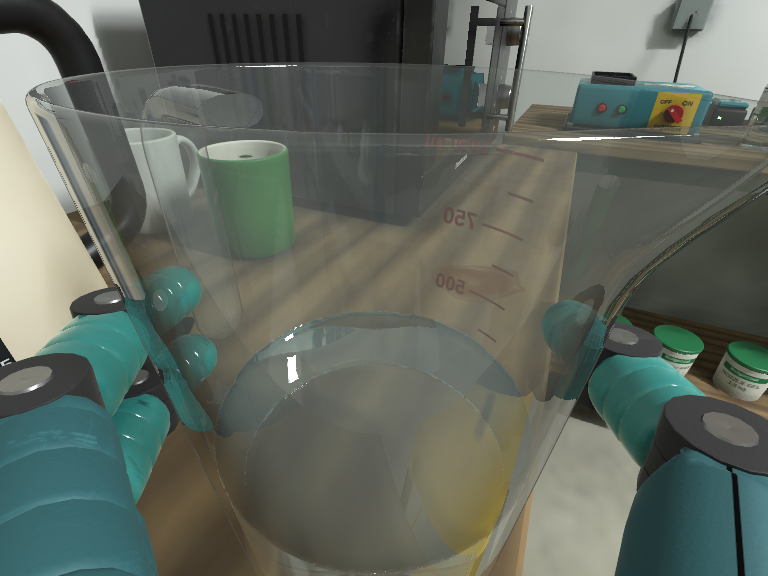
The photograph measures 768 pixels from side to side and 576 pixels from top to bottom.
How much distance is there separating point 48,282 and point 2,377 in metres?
0.167

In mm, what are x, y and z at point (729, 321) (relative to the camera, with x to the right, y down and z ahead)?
(1262, 122, 1483)

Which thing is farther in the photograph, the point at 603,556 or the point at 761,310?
the point at 761,310

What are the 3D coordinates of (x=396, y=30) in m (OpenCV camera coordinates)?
(0.011, -0.234, 0.370)

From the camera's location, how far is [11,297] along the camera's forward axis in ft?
0.599

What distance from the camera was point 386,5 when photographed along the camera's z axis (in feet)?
1.191

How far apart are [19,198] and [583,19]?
1.523m

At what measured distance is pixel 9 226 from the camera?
0.595ft

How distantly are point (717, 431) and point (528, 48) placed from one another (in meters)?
1.554

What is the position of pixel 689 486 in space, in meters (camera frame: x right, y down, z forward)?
(0.046, 0.030, 0.062)

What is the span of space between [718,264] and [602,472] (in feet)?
2.790

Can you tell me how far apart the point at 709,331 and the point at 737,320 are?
0.586 feet

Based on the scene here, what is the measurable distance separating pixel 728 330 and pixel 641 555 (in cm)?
178.0

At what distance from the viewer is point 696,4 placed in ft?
3.594

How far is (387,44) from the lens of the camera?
1.241 ft

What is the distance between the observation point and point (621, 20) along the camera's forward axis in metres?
1.206

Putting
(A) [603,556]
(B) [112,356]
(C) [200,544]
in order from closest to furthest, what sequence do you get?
(B) [112,356] → (C) [200,544] → (A) [603,556]

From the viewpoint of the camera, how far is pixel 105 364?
0.077 metres

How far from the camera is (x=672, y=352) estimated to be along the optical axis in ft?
3.747

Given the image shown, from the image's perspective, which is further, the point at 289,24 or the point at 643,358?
the point at 289,24

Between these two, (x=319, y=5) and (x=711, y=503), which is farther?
(x=319, y=5)

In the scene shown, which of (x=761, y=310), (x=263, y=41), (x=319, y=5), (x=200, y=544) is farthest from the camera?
(x=761, y=310)

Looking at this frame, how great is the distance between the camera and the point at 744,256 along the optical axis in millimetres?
1367
